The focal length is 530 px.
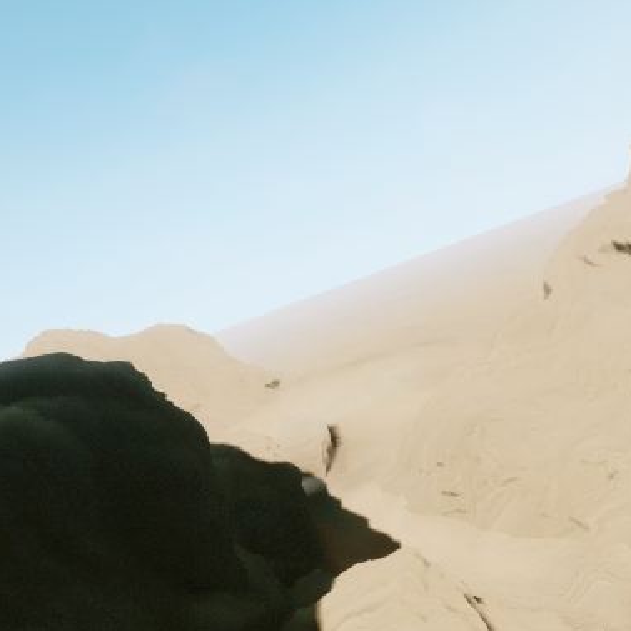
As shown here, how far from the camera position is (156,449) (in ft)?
115

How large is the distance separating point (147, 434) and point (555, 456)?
3279 cm

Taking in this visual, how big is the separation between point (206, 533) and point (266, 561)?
1416 centimetres

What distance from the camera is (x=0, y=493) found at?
2475 cm

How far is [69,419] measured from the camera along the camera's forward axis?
3365 centimetres

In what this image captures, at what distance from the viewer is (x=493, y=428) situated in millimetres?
48139

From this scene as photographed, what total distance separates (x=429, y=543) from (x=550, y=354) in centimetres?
2024

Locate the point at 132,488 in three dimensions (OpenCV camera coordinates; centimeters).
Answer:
(-1110, 1023, 3289)

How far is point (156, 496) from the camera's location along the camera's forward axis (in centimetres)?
3336

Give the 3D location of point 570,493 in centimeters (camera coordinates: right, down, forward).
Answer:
(2036, 1402, 4586)

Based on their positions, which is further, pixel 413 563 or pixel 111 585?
pixel 413 563

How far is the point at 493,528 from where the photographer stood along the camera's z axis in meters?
48.3

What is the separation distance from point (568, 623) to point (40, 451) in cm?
3429

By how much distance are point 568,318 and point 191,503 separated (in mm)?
38472

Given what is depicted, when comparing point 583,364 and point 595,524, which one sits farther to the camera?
point 583,364

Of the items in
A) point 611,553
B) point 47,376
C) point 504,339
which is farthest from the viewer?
point 504,339

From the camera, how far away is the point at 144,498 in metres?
33.2

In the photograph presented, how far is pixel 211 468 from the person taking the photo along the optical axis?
38833 mm

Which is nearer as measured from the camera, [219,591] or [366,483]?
[219,591]

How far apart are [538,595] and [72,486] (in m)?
33.2

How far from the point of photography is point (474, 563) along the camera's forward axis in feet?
153

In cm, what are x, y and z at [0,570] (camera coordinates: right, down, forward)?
(-1250, 994, 2167)

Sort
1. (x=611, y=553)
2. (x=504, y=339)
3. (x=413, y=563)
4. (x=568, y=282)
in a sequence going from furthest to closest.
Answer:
(x=568, y=282), (x=504, y=339), (x=611, y=553), (x=413, y=563)
